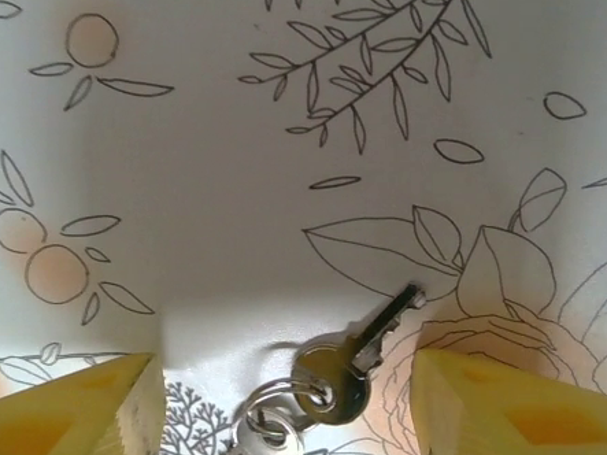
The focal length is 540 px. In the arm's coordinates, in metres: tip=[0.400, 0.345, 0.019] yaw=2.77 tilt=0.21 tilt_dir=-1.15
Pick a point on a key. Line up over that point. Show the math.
Key: pixel (377, 330)
Where the gripper would land: (290, 367)
Error right in the picture ≈ 0.015 m
Error up in the picture ≈ 0.009 m
Picture right, in the arm's axes = (cos(yaw), sin(yaw)) = (cos(2.77), sin(2.77)) = (-0.932, 0.363)
Picture up, in the arm's axes = (-sin(yaw), cos(yaw)) = (-0.363, -0.932)
Move = error right × picture right + error up × picture up = 0.015 × (-0.932, 0.363) + 0.009 × (-0.363, -0.932) = (-0.017, -0.003) m
New position = tip + move = (0.400, 0.345) + (-0.017, -0.003) = (0.383, 0.342) m
Distance to move = √((-0.017)² + (-0.003)²) = 0.017 m
Lined up already (within 0.02 m)? 0.017 < 0.02, so yes
